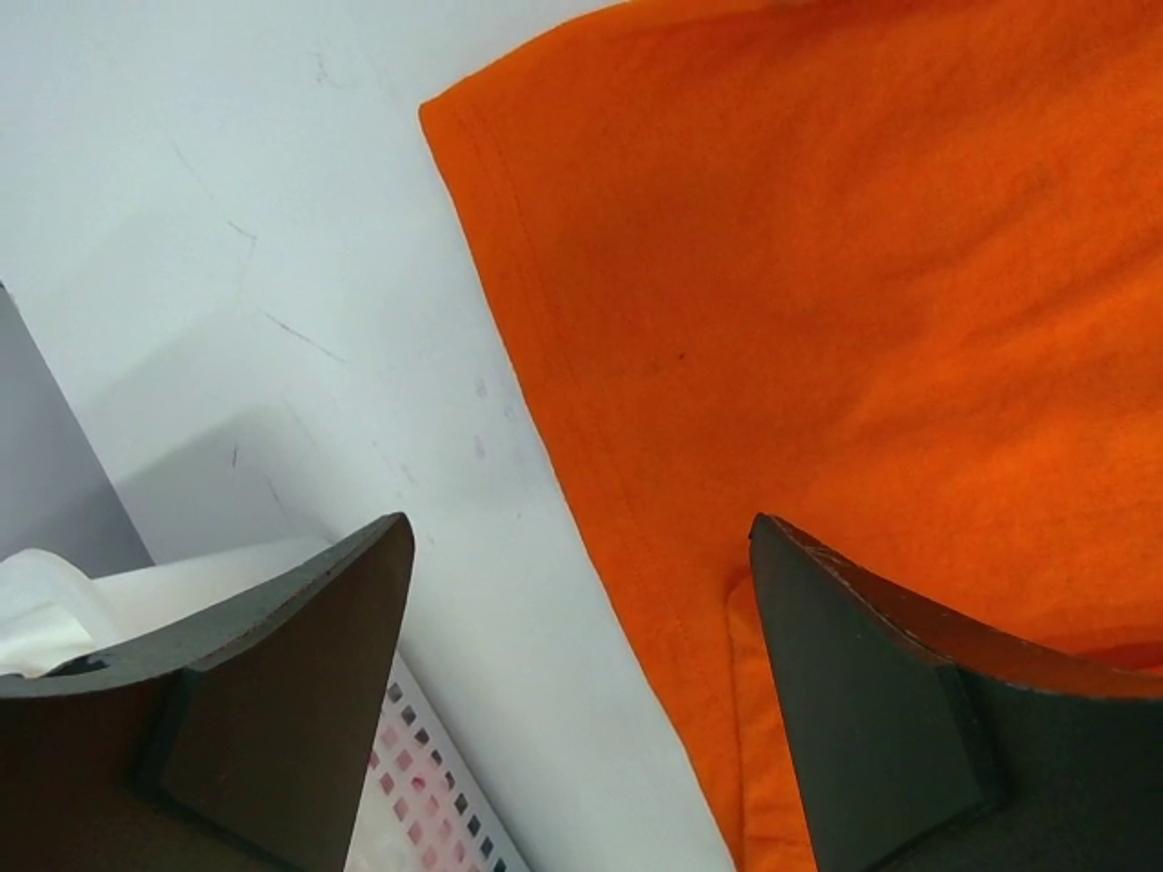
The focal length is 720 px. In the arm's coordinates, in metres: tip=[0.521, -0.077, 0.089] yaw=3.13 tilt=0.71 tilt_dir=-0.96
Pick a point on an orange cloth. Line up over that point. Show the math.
Orange cloth: pixel (822, 262)
Spot straight below the gripper: (691, 434)
Gap right in the picture ~ 0.032 m
Gap up in the picture ~ 0.050 m
Picture right, in the arm's axes = (cos(yaw), sin(yaw)) = (cos(3.13), sin(3.13)) = (-1.000, 0.012)
Picture up, in the arm's axes = (-sin(yaw), cos(yaw)) = (-0.012, -1.000)
Move = gap right * picture right + gap up * picture up = 0.032 * (-1.000, 0.012) + 0.050 * (-0.012, -1.000) = (-0.033, -0.050) m
New position = tip + move = (0.521, -0.077) + (-0.033, -0.050) = (0.488, -0.127) m
Length of the move = sqrt((-0.033)**2 + (-0.050)**2) = 0.060 m
Lined up to begin with (within 0.02 m)? 0.060 >= 0.02, so no
